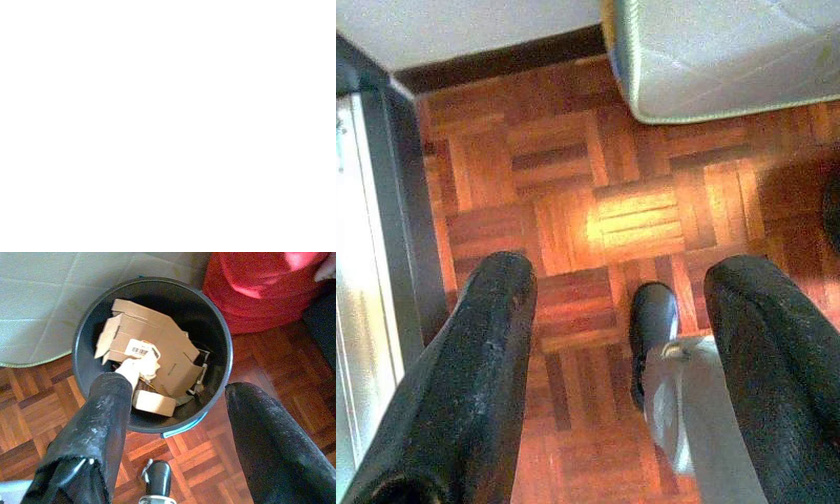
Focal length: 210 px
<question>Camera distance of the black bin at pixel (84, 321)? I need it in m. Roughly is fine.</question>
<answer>About 0.42 m</answer>
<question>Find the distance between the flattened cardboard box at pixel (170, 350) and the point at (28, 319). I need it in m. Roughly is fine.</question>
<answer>About 0.32 m</answer>
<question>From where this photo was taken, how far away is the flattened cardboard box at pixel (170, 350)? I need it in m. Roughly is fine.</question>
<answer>About 0.47 m</answer>
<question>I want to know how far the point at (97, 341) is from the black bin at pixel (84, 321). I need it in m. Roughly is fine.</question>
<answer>About 0.06 m</answer>
